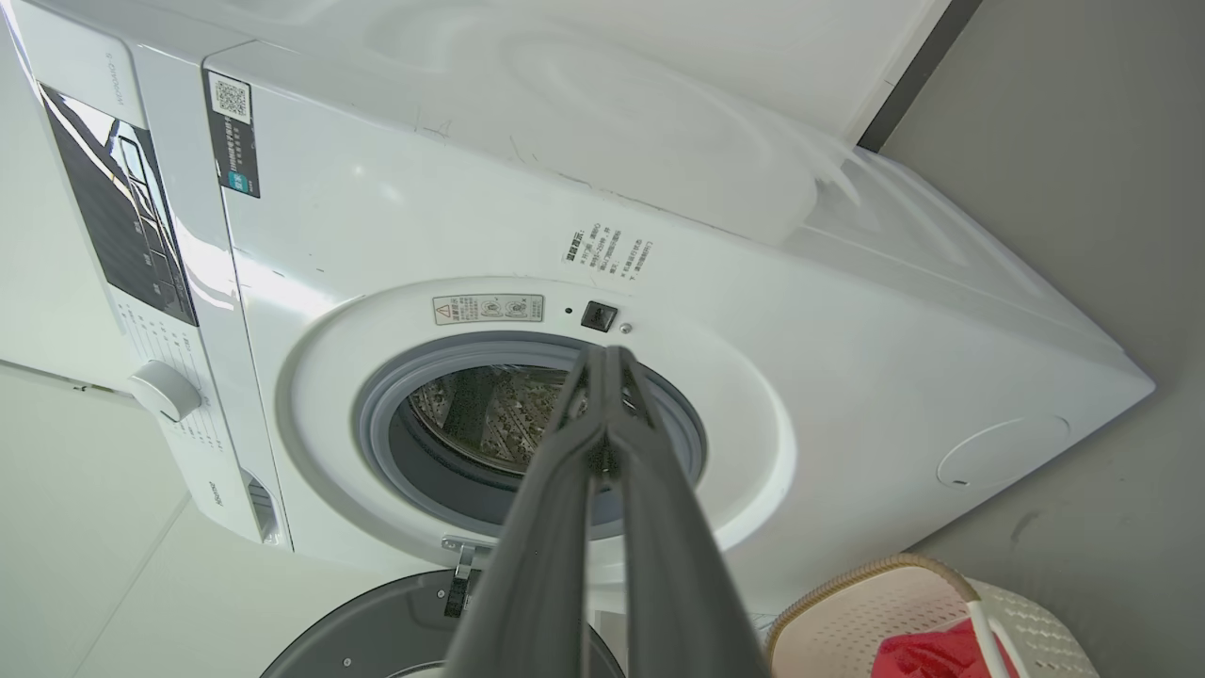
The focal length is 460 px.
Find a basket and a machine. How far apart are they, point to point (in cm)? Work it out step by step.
Basket: pixel (901, 596), depth: about 45.6 cm
Machine: pixel (416, 196), depth: about 26.0 cm
Offset across the image: about 53.7 cm
Depth offset = 45.6 - 26.0 = 19.6 cm
Straight-line distance = sqrt(offset across the image^2 + depth offset^2) = sqrt(53.7^2 + 19.6^2) = 57.2 cm
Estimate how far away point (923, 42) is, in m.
0.703
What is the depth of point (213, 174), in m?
0.258
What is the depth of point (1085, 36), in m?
0.495
